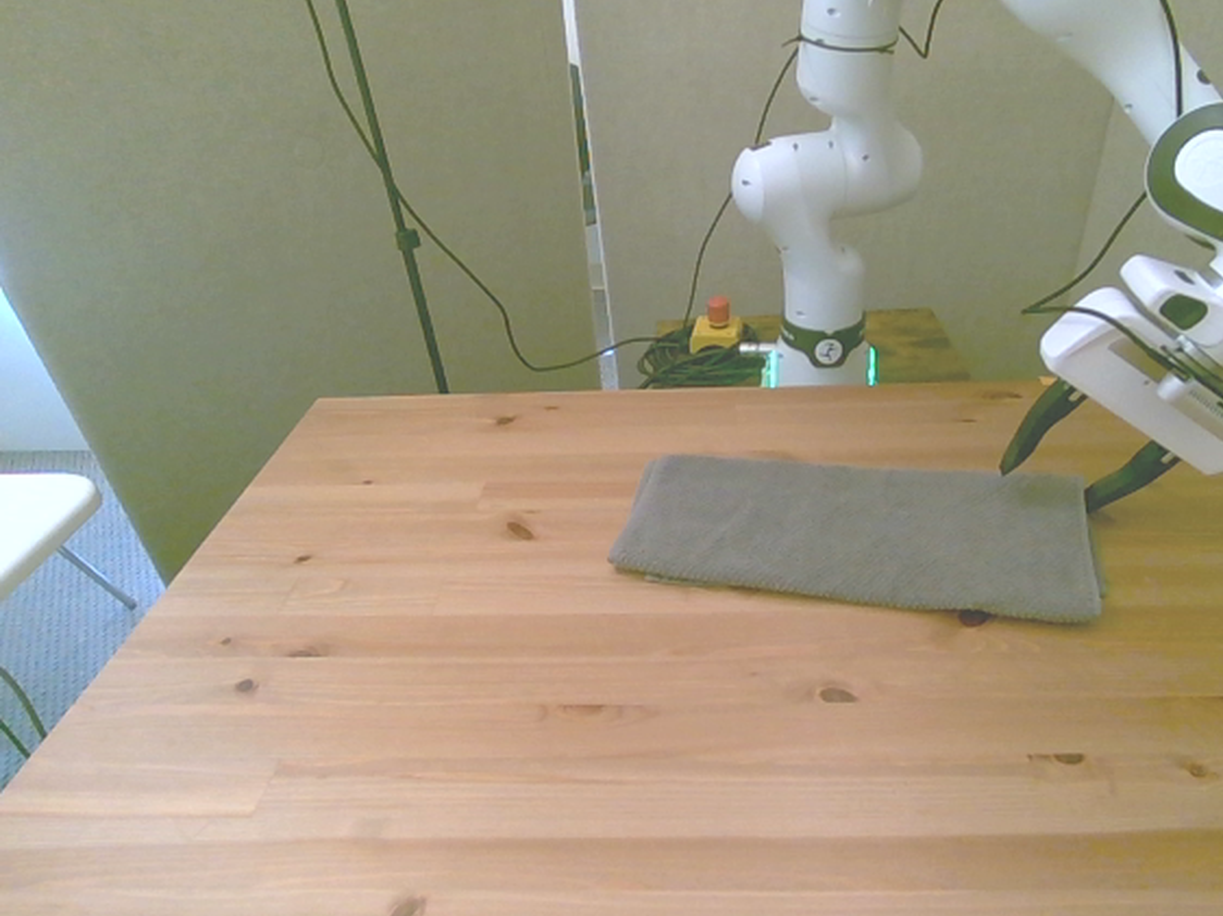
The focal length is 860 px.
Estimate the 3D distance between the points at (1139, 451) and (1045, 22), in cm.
36.6
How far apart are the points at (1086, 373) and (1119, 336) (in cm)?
3.6
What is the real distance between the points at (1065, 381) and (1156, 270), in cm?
10.5
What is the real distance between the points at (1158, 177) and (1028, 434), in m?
0.22
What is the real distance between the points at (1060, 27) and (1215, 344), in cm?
29.6
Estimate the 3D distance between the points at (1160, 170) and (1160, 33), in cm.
17.1
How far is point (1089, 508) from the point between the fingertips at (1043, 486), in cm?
4.3
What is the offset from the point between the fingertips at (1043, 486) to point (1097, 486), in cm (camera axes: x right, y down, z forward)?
4.8, 0.0, -0.1
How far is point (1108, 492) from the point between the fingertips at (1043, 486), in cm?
5.3
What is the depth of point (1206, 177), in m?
0.61
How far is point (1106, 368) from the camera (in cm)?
66.9
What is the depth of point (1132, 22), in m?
0.71
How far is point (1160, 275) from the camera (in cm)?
63.2
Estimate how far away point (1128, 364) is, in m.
0.67
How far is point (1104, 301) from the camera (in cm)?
64.9
